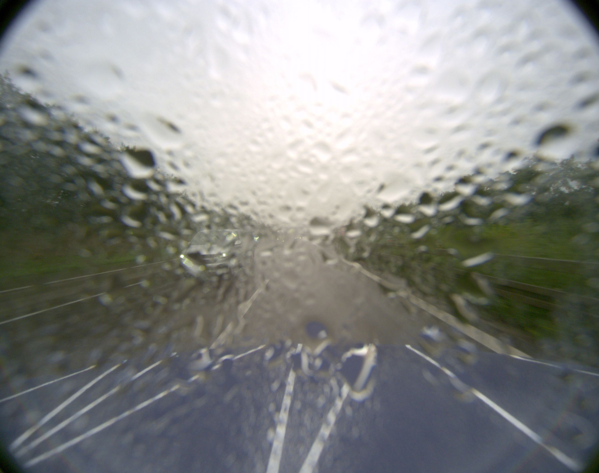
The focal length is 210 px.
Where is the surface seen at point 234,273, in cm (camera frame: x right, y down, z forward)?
(-264, 136, 837)

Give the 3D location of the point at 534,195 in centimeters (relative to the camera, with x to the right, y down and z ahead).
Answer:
(3729, -694, 3361)

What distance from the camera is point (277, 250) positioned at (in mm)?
21105

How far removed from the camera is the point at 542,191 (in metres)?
27.6

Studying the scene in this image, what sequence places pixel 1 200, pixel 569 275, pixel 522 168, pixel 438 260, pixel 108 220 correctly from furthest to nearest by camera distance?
pixel 522 168 > pixel 108 220 > pixel 1 200 > pixel 438 260 > pixel 569 275

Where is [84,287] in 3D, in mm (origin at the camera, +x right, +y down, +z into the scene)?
(-7991, 1795, 7777)

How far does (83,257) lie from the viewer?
1594 cm

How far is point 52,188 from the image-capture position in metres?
17.3

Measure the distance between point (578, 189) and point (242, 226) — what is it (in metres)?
68.3

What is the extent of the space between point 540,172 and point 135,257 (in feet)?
156

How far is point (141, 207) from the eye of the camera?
101 ft

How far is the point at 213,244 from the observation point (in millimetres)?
7824

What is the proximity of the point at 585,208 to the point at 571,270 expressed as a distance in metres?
31.4

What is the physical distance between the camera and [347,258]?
46.5 ft

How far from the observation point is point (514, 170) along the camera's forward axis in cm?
3374

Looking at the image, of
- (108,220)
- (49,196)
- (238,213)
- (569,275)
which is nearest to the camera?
(569,275)

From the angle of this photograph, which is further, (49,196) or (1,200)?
(49,196)

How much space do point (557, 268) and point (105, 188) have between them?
29260 mm

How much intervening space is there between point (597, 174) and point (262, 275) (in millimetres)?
34984

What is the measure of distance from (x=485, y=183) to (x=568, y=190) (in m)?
10.1

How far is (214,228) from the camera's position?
4870 cm

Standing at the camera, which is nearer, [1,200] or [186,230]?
[1,200]

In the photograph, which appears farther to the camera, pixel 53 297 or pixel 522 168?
pixel 522 168
